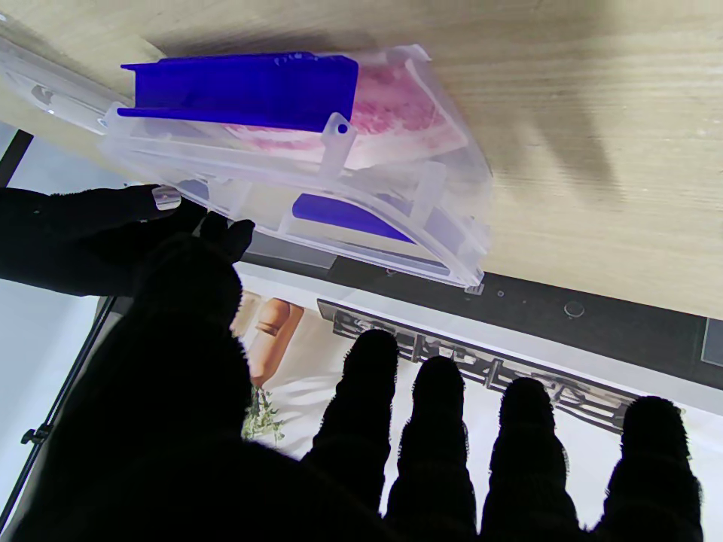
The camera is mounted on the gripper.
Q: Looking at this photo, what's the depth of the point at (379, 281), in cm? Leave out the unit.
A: 65.0
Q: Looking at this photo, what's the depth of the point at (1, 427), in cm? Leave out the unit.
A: 108.7
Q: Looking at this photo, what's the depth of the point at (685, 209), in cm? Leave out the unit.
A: 20.2
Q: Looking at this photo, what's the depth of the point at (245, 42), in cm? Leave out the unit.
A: 20.5
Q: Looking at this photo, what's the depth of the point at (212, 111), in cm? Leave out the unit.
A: 18.9
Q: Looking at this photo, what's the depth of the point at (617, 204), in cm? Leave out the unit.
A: 22.5
